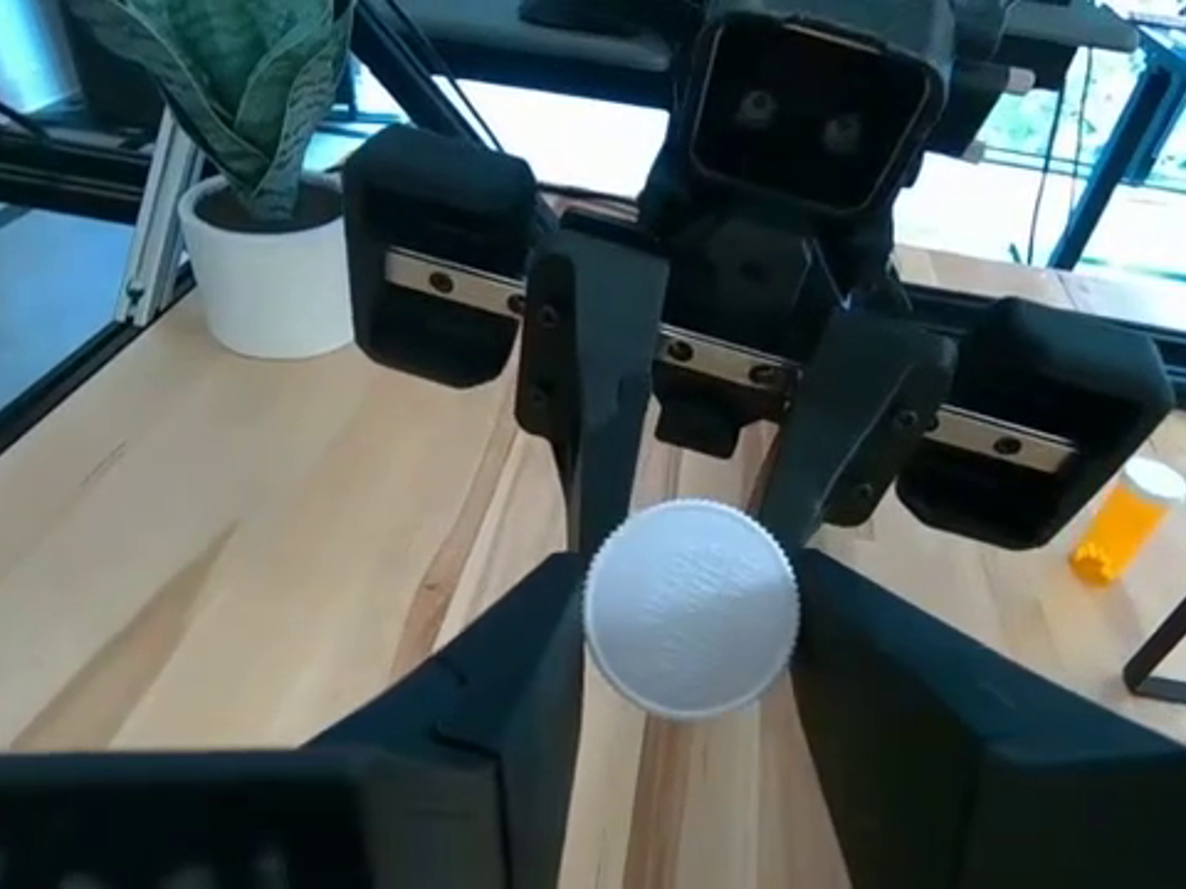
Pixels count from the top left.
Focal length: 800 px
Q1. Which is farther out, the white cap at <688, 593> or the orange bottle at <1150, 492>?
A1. Looks like the orange bottle.

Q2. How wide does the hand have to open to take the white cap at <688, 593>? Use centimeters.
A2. Maybe 2.5 centimeters.

